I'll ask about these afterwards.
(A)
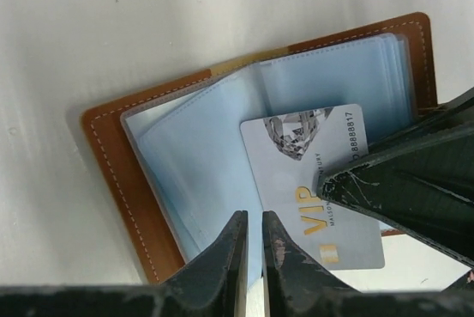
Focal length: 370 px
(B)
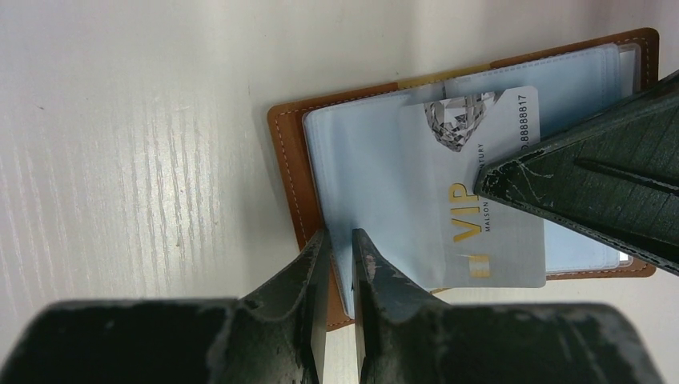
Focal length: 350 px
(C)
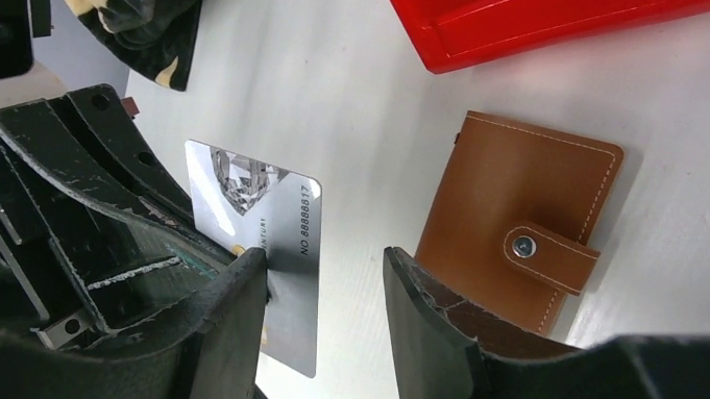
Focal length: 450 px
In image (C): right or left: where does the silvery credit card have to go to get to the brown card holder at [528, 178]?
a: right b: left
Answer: a
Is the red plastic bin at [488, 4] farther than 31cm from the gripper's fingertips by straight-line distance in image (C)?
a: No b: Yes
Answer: a
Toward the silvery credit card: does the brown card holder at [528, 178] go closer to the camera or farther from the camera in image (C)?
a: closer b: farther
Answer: a
